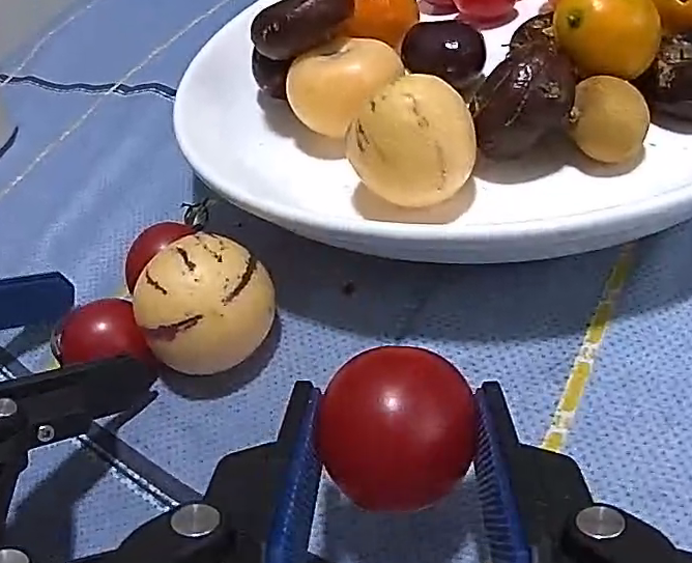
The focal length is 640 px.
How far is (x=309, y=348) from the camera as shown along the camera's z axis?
0.616ft

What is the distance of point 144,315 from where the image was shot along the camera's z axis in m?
0.172

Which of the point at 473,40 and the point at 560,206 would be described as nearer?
the point at 560,206

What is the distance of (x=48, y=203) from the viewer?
0.294m

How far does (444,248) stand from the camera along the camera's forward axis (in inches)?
5.97

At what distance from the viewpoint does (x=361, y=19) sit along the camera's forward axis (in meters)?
0.244

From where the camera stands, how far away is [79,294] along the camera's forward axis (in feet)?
0.773

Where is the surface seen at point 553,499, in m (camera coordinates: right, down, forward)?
(0.029, 0.032, 0.085)

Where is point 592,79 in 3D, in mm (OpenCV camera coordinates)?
(78, -64, 186)

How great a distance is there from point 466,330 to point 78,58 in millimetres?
388

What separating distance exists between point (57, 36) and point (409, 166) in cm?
43.2

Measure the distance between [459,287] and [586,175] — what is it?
0.187 feet

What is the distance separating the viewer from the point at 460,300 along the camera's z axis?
18.3 cm

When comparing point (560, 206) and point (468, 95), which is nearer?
point (560, 206)

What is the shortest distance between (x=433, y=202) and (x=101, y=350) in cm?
10.8

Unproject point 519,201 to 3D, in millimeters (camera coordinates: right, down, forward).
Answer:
(54, -25, 194)

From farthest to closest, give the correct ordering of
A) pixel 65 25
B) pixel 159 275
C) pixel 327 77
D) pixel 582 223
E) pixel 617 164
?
pixel 65 25, pixel 327 77, pixel 617 164, pixel 159 275, pixel 582 223

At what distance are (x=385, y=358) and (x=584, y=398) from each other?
0.208ft

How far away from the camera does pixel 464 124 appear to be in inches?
6.99

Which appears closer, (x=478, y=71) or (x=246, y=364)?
(x=246, y=364)

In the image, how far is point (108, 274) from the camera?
0.238 m

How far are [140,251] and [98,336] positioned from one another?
0.029m

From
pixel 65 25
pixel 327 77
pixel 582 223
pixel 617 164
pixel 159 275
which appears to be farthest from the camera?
pixel 65 25
